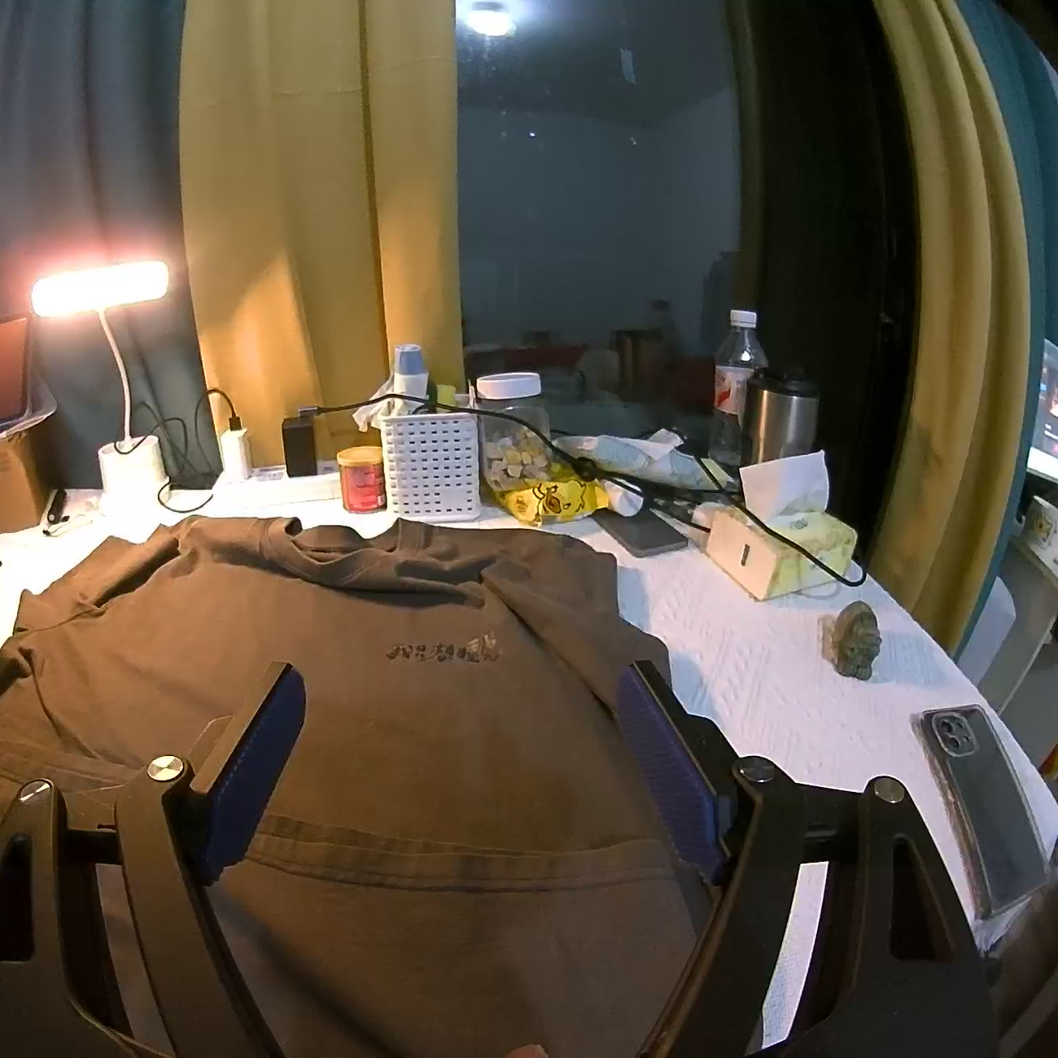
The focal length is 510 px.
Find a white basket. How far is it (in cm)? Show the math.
Position in the image: (432, 456)
Edges: (385, 470), (479, 465)
Span in pixels = sqrt((479 - 385)^2 + (470 - 465)^2) = 94 px
Actual span: about 9.1 cm
Depth = focal length * actual span / span in pixels = 510 * 9.1 / 94 = 49.4 cm
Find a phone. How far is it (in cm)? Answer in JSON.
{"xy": [644, 534], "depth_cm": 45.8}
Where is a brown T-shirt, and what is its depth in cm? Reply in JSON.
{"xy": [455, 876], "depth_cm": 18.4}
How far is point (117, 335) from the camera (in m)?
0.48
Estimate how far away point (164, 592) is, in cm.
38.5
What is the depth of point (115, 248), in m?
0.42
